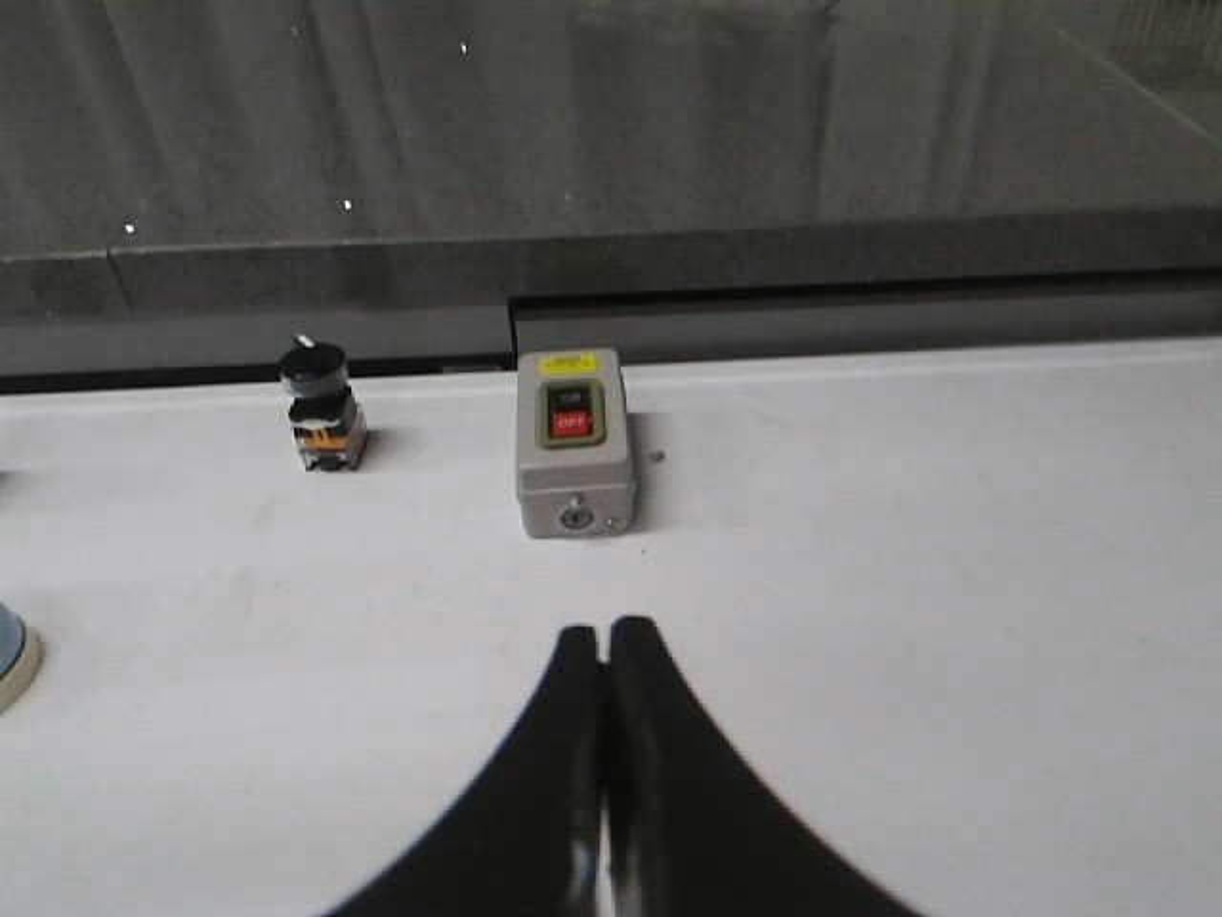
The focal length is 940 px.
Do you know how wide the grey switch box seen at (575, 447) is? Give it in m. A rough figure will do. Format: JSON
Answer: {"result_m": 0.05}
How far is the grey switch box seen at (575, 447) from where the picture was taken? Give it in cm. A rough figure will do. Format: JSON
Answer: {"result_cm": 46}
